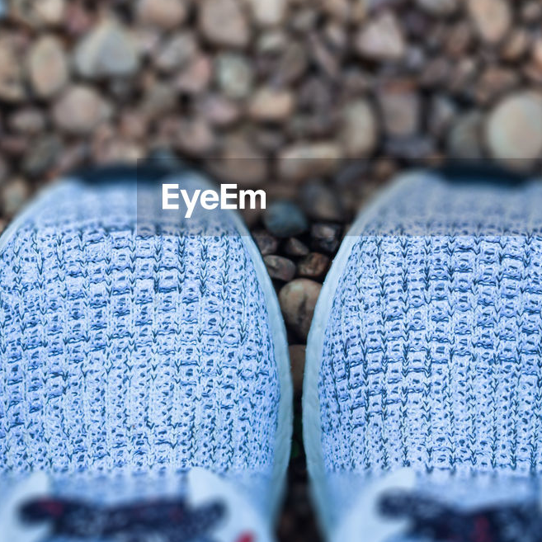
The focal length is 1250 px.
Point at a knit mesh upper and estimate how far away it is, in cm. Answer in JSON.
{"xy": [114, 351], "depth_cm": 35.8}
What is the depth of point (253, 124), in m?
0.412
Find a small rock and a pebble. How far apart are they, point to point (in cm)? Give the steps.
Small rock: pixel (3, 71), depth ~ 41.1 cm
Pebble: pixel (106, 52), depth ~ 41.1 cm
Difference across the image ~ 3.5 cm
Depth difference = 41.1 - 41.1 = 0.0 cm
Distance = sqrt(difference across the image**2 + depth difference**2) = sqrt(3.5**2 + 0.0**2) = 3.5 cm
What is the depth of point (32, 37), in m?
0.413
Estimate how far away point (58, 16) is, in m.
0.412
